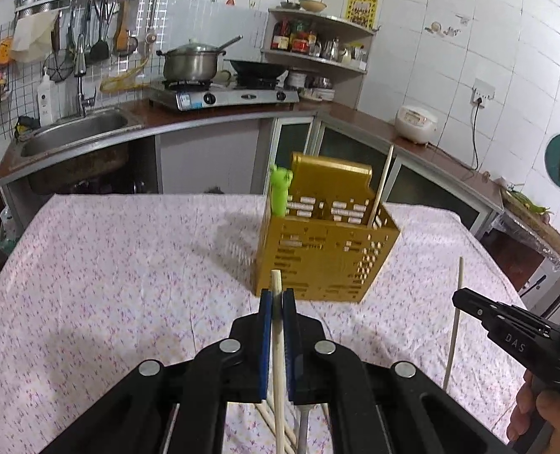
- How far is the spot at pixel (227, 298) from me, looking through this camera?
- 31.3 cm
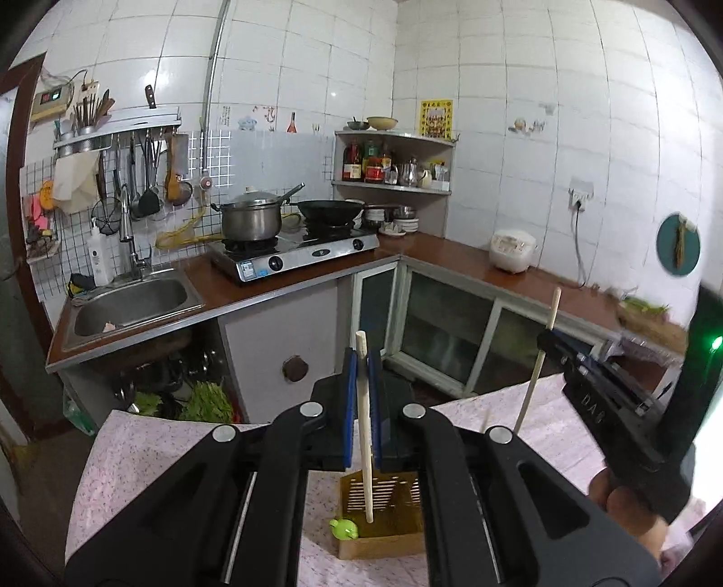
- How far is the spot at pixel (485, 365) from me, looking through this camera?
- 120.5 cm
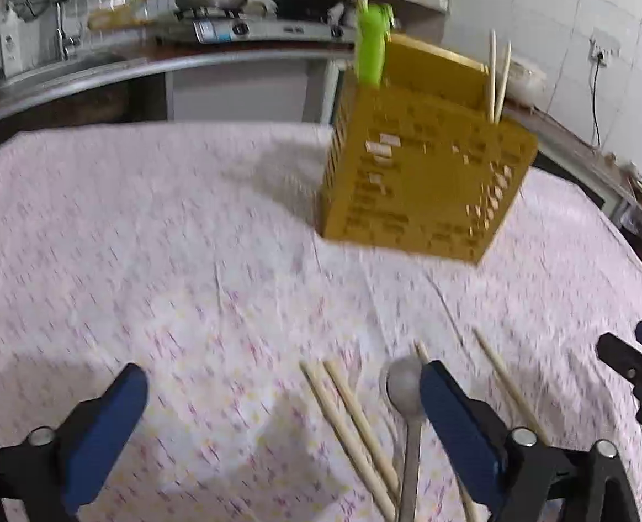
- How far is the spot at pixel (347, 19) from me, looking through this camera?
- 150.4 cm
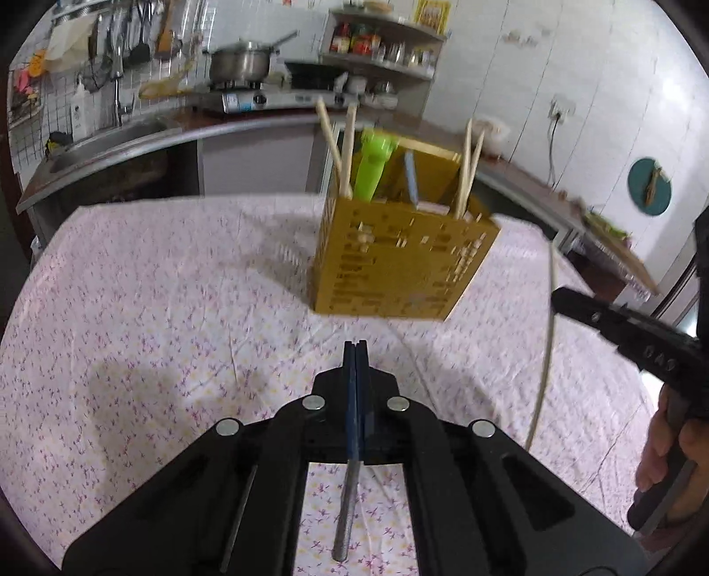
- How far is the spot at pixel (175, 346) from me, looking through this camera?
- 19.9 cm
